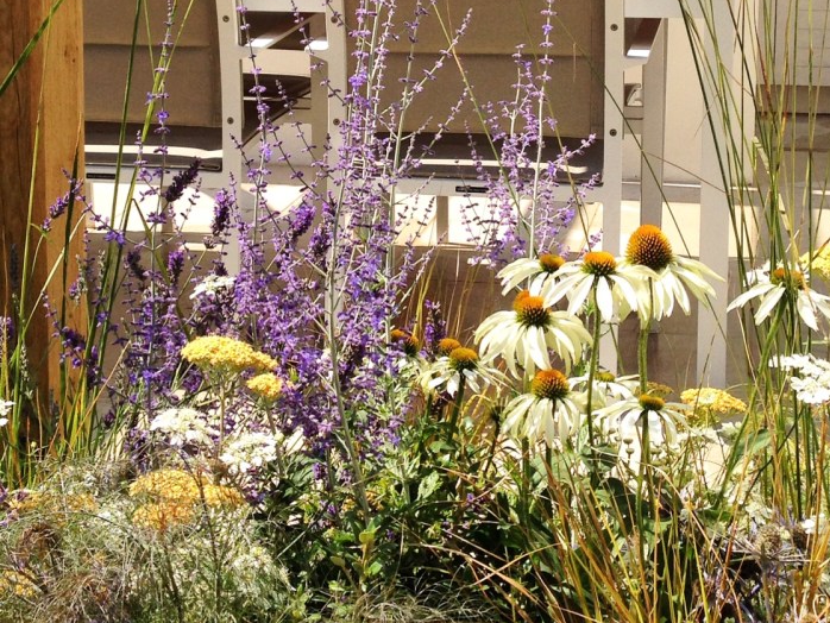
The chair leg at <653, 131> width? I'd say 0.04 m.
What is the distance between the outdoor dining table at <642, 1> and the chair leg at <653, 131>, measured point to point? Roughly 0.63 m in a straight line.
